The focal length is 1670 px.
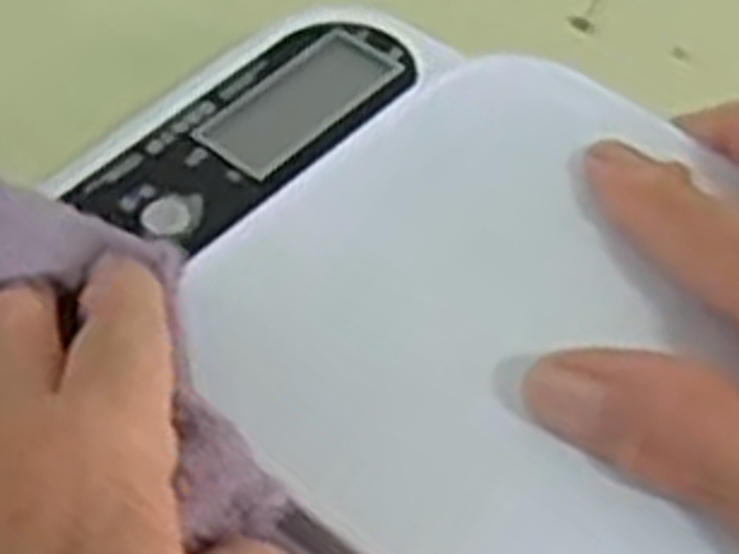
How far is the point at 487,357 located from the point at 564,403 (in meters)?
0.025

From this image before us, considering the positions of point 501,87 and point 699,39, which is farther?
point 699,39

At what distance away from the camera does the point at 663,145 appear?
1.275 feet

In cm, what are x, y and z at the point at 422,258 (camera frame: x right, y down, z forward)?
(1.1, -0.4, 36.5)

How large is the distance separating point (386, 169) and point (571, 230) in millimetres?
44

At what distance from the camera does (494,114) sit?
1.306ft

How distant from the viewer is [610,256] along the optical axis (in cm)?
36.5

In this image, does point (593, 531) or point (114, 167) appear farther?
point (114, 167)

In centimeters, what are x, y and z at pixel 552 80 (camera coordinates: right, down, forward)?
(4.4, -4.7, 40.3)

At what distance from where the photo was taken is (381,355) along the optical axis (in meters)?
0.348

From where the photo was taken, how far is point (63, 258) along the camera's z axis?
349mm

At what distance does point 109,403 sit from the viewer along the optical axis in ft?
0.938

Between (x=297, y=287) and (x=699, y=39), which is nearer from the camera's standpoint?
(x=297, y=287)

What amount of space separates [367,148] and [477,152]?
26mm

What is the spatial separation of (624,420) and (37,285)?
0.120 meters

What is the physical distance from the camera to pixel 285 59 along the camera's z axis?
0.428 meters

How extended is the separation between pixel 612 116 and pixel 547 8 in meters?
0.091

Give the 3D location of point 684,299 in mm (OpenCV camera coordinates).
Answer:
(64, 4, 348)

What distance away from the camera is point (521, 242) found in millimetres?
372

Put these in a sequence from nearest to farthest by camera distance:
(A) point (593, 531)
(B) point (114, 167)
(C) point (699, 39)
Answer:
(A) point (593, 531) < (B) point (114, 167) < (C) point (699, 39)

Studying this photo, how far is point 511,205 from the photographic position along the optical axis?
14.93 inches

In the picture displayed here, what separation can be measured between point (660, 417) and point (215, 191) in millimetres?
127

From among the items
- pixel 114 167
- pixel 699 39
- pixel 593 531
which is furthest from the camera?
pixel 699 39
